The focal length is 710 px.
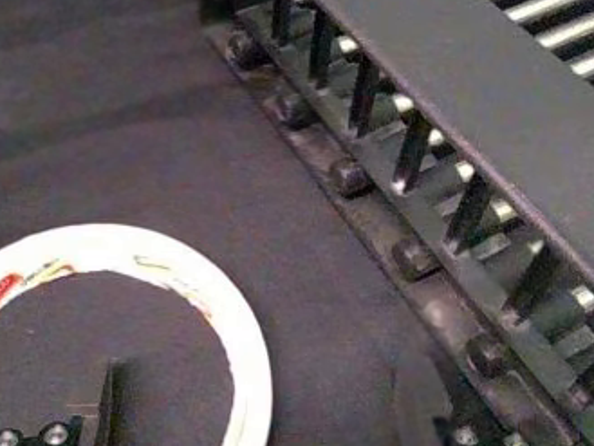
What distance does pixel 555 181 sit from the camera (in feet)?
0.389

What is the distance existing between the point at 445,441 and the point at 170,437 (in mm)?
64

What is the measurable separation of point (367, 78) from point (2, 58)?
14.2cm

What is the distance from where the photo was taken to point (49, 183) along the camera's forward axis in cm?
21.6

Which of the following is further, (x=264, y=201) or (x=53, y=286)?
(x=264, y=201)

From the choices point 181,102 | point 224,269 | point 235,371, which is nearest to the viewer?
point 235,371

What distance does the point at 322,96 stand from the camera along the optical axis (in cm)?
21.2

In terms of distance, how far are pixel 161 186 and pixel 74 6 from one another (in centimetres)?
9.9

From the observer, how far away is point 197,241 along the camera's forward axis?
8.19 inches

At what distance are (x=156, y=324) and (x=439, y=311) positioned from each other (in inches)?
2.96

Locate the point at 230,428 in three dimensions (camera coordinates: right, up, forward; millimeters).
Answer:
(-16, -48, 168)

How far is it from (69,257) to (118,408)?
45 millimetres

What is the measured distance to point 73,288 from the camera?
0.195m

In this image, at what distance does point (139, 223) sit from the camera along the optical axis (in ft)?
0.690

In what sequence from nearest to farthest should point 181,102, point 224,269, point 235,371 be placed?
1. point 235,371
2. point 224,269
3. point 181,102

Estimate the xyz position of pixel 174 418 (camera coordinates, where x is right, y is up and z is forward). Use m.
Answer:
(-0.030, -0.048, 0.177)

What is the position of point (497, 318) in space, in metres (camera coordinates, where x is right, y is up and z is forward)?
(0.047, -0.022, 0.174)

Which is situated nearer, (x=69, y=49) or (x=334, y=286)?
(x=334, y=286)

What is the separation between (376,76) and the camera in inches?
7.37

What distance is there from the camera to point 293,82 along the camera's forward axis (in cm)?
22.2

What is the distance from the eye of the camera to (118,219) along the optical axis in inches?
8.28

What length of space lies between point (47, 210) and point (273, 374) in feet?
0.279
